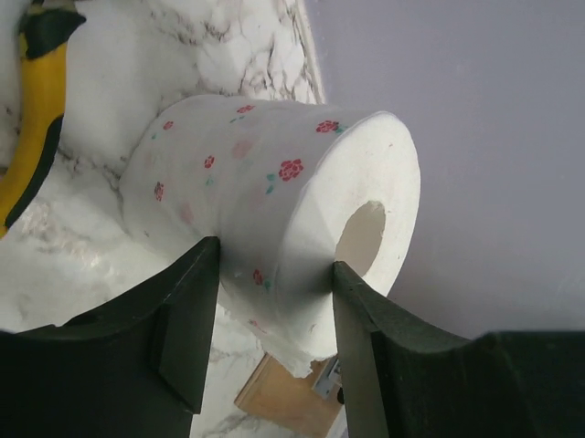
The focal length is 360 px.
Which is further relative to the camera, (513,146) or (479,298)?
(479,298)

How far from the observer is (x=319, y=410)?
611 mm

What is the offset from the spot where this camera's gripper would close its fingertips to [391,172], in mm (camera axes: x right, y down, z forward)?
(47, -41, 3)

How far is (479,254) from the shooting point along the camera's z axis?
1.191 ft

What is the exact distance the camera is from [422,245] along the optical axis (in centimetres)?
41.3

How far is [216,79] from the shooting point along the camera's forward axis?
20.9 centimetres

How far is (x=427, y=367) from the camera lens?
0.148ft

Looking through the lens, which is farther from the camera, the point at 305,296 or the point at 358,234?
the point at 358,234

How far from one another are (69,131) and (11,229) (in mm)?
48

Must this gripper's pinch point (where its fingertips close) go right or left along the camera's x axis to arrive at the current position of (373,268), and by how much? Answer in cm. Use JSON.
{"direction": "right", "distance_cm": 4.4}

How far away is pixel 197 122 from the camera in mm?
168

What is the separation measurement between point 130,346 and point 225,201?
0.269ft

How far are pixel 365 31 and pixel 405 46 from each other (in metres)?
0.031

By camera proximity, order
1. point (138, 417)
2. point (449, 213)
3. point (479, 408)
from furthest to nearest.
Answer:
1. point (449, 213)
2. point (138, 417)
3. point (479, 408)

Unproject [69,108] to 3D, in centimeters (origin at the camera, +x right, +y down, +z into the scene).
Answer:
(-9.7, -5.0, 15.3)

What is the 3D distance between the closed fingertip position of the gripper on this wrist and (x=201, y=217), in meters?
0.039

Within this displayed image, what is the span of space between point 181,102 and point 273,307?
12.5cm

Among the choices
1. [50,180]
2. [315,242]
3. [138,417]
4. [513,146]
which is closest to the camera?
[138,417]

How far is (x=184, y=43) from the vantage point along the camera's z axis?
0.607 feet

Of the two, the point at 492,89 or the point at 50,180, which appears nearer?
the point at 50,180

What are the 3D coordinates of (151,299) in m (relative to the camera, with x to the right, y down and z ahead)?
(-0.035, 0.018, 0.086)

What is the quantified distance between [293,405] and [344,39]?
453mm

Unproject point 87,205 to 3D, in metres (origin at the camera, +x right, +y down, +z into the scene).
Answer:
(-0.102, -0.009, 0.175)

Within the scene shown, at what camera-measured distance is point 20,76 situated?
13.4 centimetres

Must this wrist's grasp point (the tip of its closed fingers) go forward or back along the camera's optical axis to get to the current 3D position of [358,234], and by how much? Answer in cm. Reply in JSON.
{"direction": "forward", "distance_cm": 2.7}

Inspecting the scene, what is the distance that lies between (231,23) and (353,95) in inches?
5.12

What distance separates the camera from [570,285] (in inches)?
12.43
